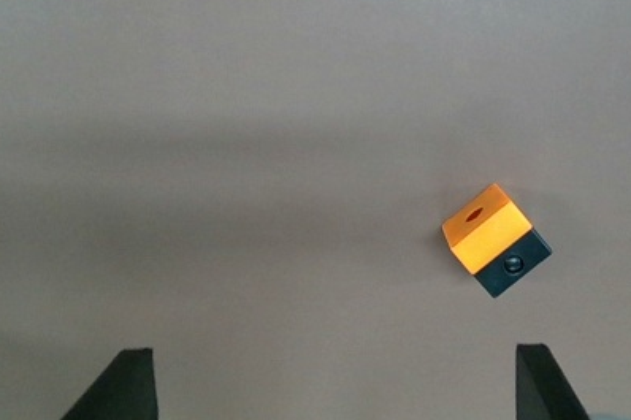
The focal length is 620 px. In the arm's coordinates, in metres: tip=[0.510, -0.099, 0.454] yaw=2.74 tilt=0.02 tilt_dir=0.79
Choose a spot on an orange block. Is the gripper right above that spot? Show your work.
Orange block: pixel (495, 238)
Where the gripper would land: (365, 127)
Error right in the image ≈ 0.119 m
Error up in the image ≈ -0.094 m
Image right, in the arm's axes = (cos(yaw), sin(yaw)) = (cos(2.74), sin(2.74)) = (-0.920, 0.391)
Image up, in the arm's axes = (-sin(yaw), cos(yaw)) = (-0.391, -0.920)
Move = error right × image right + error up × image up = 0.119 × (-0.920, 0.391) + (-0.094) × (-0.391, -0.920) = (-0.073, 0.133) m
Goal = tip + move = (0.510, -0.099) + (-0.073, 0.133) = (0.437, 0.034) m
Length of the move = √((-0.073)² + 0.133²) = 0.152 m
Lined up (within 0.02 m)? 0.152 ≥ 0.02, so no
